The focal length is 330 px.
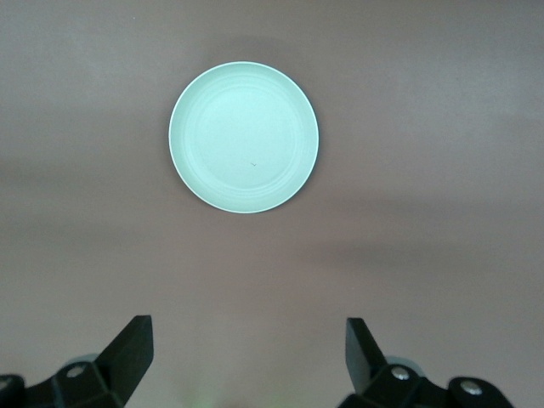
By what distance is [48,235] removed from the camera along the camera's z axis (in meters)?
0.553

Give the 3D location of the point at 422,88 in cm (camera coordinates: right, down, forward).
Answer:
(23.0, -18.1, 50.8)

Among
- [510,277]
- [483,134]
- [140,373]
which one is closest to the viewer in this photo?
[140,373]

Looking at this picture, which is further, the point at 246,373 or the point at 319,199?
the point at 246,373

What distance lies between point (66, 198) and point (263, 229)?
32.8 cm

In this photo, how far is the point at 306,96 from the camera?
510 mm

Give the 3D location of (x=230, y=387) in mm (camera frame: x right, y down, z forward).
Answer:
(-85, 354, 636)

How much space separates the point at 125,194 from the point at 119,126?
109 mm

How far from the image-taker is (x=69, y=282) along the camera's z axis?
1.889 feet

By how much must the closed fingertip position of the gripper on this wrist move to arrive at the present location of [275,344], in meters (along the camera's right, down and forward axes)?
(0.014, 0.201, 0.450)

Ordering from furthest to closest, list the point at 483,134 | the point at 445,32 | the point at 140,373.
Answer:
the point at 483,134, the point at 445,32, the point at 140,373

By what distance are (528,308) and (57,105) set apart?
2.898ft

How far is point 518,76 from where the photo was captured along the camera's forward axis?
50.5cm

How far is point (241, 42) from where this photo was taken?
1.593 ft

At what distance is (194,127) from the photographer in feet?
1.662

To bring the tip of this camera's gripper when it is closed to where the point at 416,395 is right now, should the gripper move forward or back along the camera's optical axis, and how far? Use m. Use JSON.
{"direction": "back", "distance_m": 0.067}

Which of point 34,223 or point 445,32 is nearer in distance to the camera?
point 445,32

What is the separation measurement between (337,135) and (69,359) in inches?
25.13

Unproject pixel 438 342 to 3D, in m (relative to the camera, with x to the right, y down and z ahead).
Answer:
(0.312, 0.262, 0.620)

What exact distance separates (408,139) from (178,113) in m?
0.362

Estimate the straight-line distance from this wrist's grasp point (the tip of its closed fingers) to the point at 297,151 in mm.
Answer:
386

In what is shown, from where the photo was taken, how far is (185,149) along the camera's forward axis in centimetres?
51.1

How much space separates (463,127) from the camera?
0.524m

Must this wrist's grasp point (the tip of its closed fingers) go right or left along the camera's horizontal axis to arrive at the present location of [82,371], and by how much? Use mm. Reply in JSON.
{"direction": "left", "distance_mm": 52}

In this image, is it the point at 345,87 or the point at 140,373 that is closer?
the point at 140,373

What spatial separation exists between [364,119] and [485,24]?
22.2cm

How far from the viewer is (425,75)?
50.3cm
